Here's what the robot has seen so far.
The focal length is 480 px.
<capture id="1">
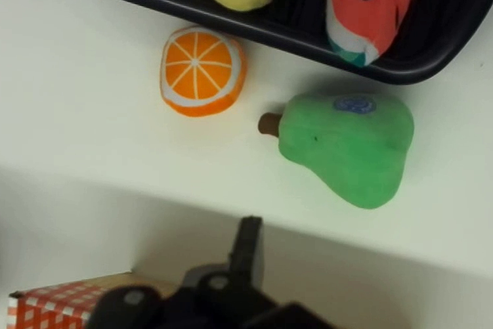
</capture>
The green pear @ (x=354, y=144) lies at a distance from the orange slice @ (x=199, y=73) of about one hundred three millimetres.
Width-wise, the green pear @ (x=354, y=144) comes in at seventy-eight millimetres.
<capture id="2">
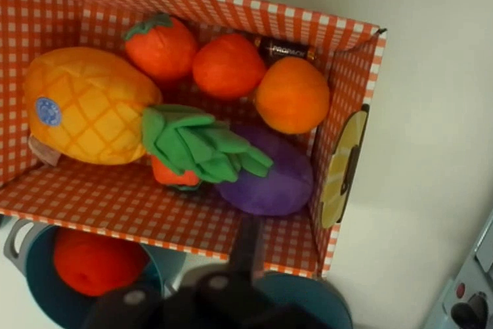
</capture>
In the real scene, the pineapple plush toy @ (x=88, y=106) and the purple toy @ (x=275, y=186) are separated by one hundred thirty-nine millimetres, point to point.
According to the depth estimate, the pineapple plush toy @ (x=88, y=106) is three hundred twenty-four millimetres from the camera.
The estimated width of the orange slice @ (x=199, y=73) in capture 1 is fifty-two millimetres.
